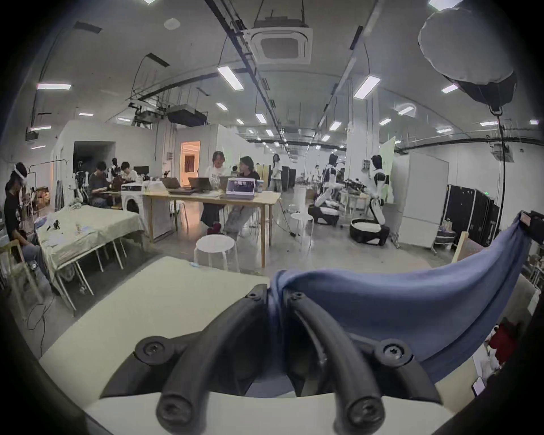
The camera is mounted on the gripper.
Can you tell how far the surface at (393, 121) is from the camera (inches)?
About 205.1 in.
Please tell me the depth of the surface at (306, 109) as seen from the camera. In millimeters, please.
Approximately 6740 mm.
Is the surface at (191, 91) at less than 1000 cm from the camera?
yes
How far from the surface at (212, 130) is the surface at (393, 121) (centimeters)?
815.3 cm or so.
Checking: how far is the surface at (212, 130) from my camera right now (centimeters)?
Depth: 568.6 cm.
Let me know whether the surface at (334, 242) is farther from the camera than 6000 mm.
no
